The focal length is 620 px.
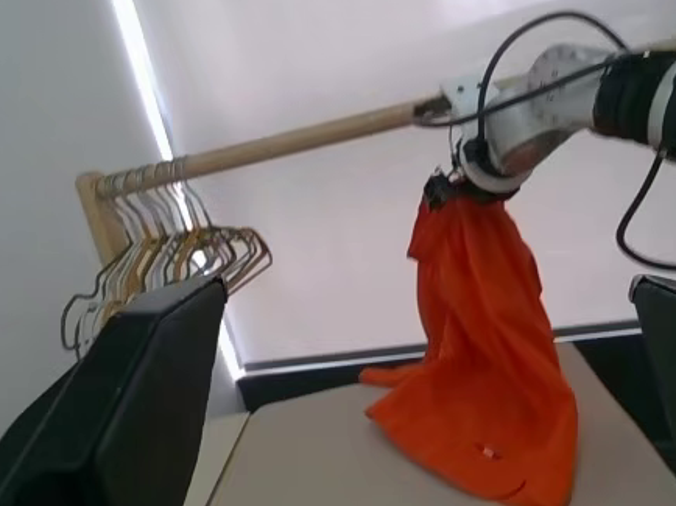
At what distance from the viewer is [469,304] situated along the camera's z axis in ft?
1.935

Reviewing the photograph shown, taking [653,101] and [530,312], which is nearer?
[653,101]

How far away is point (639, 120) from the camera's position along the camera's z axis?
1.253 ft

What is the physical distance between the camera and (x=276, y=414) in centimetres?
72.4

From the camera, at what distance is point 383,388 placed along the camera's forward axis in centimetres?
70.8

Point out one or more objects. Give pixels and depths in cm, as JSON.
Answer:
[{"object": "shorts", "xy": [489, 358], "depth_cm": 58.5}]

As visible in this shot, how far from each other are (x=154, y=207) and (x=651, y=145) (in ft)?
1.865

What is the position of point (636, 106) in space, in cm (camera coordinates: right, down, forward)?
(19.0, -9.4, 38.1)

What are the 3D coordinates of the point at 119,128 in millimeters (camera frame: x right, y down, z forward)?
(-375, -214, 1078)

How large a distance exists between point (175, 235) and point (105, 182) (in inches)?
4.02

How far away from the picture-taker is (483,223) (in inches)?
22.64

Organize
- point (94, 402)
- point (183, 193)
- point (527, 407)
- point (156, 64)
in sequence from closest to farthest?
1. point (94, 402)
2. point (527, 407)
3. point (183, 193)
4. point (156, 64)

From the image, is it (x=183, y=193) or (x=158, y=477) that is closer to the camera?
(x=158, y=477)

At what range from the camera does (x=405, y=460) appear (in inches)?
21.60

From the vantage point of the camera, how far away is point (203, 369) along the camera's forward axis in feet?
0.301

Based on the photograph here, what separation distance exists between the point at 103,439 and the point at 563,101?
43.6 cm

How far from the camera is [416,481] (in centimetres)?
51.3

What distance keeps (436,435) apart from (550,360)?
0.407ft
